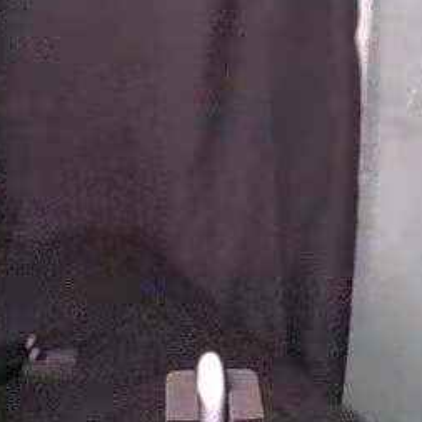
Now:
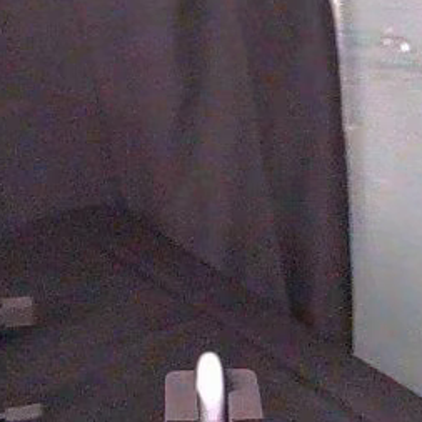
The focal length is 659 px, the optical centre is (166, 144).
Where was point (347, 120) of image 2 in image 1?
[363, 171]
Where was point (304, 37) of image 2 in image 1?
[331, 90]
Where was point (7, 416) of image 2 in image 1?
out of view
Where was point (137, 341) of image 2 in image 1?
[155, 383]
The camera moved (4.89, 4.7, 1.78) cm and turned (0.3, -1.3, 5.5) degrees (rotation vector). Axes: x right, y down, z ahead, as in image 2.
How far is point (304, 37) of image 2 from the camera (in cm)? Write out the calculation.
Match in image 1: (331, 90)
Lens distortion: small
Without the rotation = (331, 90) rotated by (-0.3, 1.3, -5.5) degrees = (341, 77)
Disparity in y = 77 - 37 = 40 px
Pixels from centre = 77 - 144 = -67 px
Depth = (focal length * move down - pixels from centre * move ahead) / disparity = (659 * 4.7 - (-67) * 1.78) / 40 = (3097.3 - (-119.26)) / 40 = 3216.56 / 40 = 80.4 cm
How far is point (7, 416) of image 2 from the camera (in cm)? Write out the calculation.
Match in image 1: out of view, so can't triangulate
Estimated depth ~ 34.7 cm
